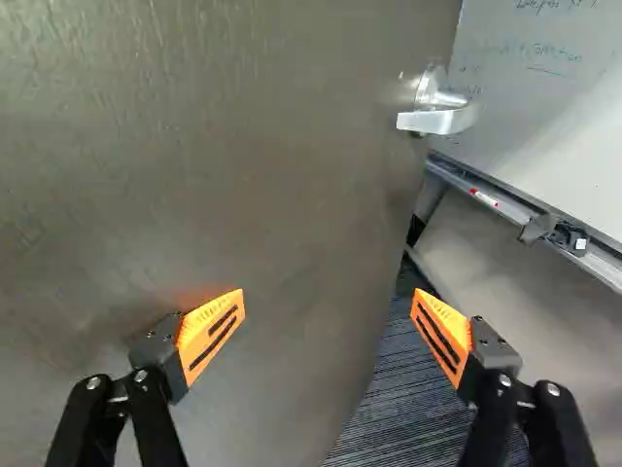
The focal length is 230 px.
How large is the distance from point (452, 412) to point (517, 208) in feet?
2.530

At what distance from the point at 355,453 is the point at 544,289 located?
0.876 meters

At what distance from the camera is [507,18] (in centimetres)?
67.7

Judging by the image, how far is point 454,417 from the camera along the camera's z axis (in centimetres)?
85.0

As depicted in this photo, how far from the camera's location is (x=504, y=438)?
8.1cm

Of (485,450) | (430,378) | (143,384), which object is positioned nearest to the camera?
(485,450)

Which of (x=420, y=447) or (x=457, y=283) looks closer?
(x=420, y=447)

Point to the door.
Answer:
[244, 175]

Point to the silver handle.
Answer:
(434, 121)

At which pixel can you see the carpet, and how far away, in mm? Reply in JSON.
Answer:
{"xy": [403, 419], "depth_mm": 850}

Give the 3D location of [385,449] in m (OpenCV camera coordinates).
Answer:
(0.226, 0.709, 0.783)

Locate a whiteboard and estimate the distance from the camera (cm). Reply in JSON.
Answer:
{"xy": [554, 108], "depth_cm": 59.7}

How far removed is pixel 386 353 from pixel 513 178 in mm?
843

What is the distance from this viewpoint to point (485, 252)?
1050 mm

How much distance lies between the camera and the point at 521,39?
0.649 meters

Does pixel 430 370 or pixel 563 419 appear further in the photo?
pixel 430 370

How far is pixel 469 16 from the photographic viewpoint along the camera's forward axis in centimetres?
80.6

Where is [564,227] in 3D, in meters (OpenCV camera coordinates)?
(0.641, -0.040, 0.593)

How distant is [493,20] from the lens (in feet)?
2.381

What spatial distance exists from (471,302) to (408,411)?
59.4cm

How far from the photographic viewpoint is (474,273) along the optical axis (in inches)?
43.75
